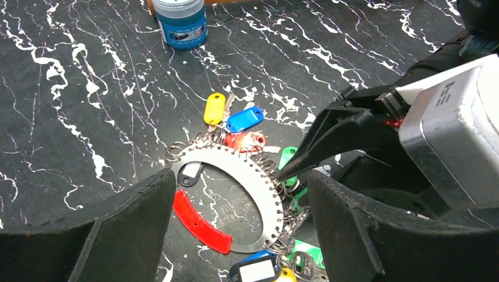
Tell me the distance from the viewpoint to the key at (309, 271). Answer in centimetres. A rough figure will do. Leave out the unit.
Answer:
24
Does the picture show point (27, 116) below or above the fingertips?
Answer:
above
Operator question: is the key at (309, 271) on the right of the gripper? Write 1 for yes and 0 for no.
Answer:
1
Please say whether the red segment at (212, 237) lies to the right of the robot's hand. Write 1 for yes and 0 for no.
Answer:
0
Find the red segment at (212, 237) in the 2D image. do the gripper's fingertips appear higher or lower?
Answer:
higher
